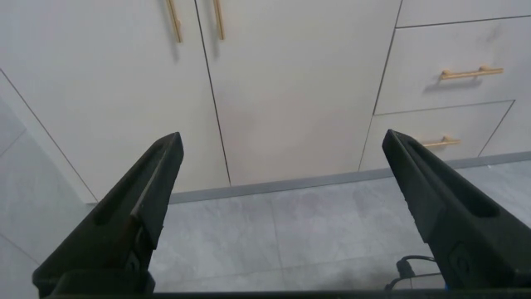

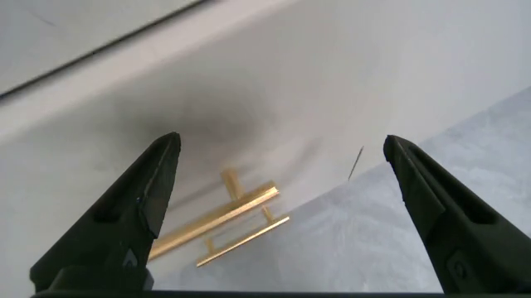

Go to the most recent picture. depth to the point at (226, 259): 64 centimetres
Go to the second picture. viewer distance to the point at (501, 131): 63 centimetres
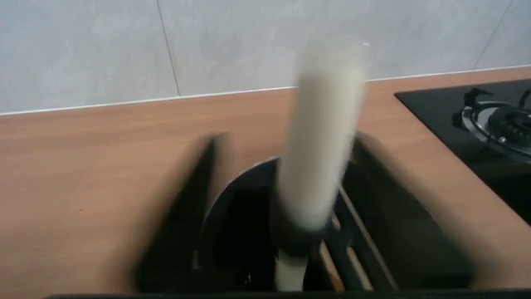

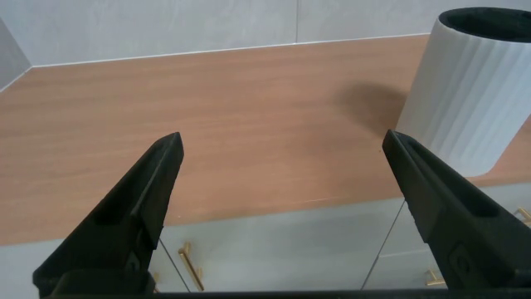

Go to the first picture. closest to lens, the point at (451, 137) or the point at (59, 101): The point at (59, 101)
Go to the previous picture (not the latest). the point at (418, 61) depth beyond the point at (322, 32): 11 centimetres
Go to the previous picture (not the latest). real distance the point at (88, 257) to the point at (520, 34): 109 centimetres
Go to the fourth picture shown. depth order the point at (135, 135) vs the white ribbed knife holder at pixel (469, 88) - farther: The point at (135, 135)
